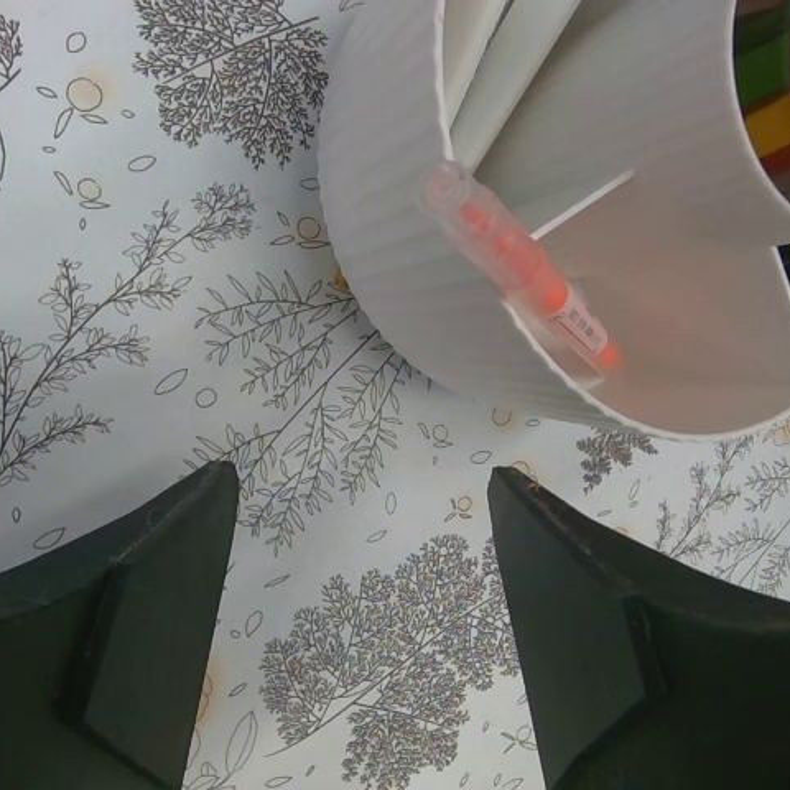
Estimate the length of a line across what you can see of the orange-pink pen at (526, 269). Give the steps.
True size ≈ 1.0 cm
Endpoints: (502, 293), (544, 252)
Size in pixels = sqrt((544 - 502)^2 + (293 - 252)^2) = 59 px
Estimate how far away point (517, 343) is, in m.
0.130
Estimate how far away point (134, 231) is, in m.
0.185
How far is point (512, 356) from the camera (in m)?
0.136
